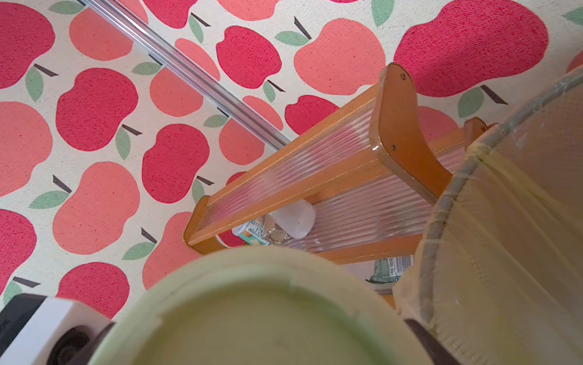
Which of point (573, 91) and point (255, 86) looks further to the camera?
point (255, 86)

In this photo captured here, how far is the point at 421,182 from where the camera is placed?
0.286 meters

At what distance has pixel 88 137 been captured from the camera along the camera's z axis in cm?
65.5

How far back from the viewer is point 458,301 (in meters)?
0.215

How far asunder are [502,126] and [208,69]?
665 mm

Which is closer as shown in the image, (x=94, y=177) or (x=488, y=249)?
(x=488, y=249)

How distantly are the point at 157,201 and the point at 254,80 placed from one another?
0.344m

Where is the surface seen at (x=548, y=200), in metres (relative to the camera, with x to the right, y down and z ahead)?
(0.172, 0.010, 0.239)

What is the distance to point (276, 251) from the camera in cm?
7.8

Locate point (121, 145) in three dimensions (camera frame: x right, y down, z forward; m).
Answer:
(-0.388, -0.079, 0.690)

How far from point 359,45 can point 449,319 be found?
1.375ft

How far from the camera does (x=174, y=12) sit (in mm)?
637

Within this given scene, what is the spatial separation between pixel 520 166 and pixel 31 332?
0.927 ft

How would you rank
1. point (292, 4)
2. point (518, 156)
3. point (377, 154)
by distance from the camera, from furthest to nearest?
point (292, 4) > point (377, 154) > point (518, 156)

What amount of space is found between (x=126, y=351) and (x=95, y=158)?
718 millimetres

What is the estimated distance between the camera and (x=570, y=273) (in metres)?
0.249

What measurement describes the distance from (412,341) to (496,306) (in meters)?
0.185

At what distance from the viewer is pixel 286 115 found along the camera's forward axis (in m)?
0.773

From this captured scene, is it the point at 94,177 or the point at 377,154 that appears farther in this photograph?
the point at 94,177

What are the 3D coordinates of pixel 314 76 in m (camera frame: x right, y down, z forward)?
(0.042, -0.193, 0.622)

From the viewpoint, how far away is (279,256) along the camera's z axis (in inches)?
3.04

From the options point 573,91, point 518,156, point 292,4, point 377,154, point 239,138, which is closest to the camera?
point 573,91

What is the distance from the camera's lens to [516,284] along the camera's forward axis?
238 mm
